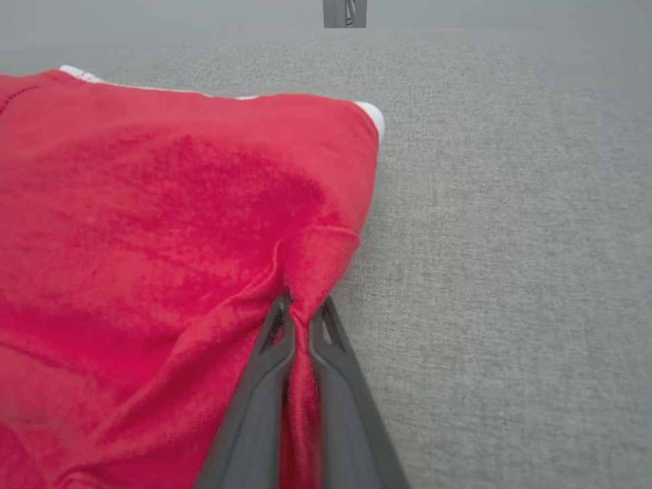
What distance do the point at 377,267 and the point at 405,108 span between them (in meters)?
0.111

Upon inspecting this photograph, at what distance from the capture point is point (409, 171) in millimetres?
166

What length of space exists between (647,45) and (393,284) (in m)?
0.285

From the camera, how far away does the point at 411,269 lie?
0.133 m

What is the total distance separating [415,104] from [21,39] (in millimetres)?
848

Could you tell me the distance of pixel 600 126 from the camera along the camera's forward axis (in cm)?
18.7

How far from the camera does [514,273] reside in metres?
0.132

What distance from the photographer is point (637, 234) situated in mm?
142

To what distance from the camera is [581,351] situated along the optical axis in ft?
0.373

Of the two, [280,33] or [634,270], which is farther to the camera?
[280,33]

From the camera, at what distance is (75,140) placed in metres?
0.106

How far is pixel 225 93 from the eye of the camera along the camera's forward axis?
220 mm

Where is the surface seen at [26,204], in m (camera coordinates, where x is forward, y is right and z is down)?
(0.101, -0.098, -0.014)

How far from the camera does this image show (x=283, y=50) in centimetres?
26.5

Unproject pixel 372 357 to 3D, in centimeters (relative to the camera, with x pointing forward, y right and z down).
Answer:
(11.3, 1.6, 3.9)

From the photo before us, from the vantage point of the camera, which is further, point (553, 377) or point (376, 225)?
point (376, 225)

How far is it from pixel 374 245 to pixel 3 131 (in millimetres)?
144

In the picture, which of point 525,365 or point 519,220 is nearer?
point 525,365

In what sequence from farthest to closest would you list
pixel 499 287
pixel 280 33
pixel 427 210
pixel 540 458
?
pixel 280 33
pixel 427 210
pixel 499 287
pixel 540 458

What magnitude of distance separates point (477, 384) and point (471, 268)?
44 millimetres

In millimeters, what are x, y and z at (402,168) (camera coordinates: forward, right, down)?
(167, 36, -36)

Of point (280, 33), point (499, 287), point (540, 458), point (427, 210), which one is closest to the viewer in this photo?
point (540, 458)

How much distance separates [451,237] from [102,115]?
14.1cm
